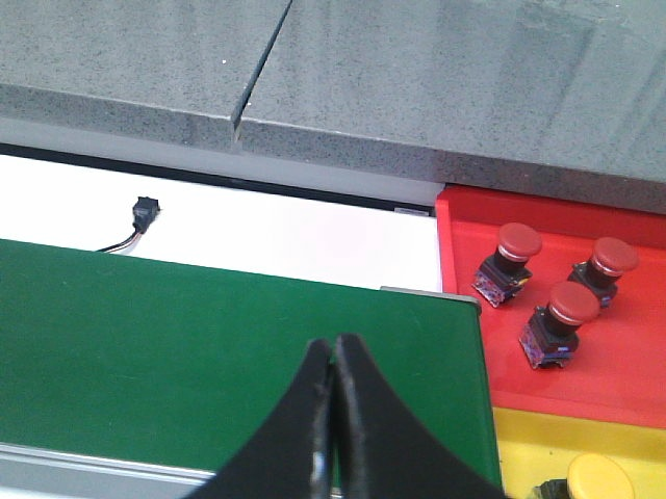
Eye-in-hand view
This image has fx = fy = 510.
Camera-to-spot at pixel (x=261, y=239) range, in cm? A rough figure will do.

52 cm

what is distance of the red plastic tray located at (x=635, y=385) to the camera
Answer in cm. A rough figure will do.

43 cm

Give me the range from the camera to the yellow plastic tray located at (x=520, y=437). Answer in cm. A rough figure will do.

38 cm

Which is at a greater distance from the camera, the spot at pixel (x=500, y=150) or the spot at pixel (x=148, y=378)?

the spot at pixel (x=500, y=150)

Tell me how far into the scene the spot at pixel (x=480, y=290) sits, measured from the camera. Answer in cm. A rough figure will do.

49 cm

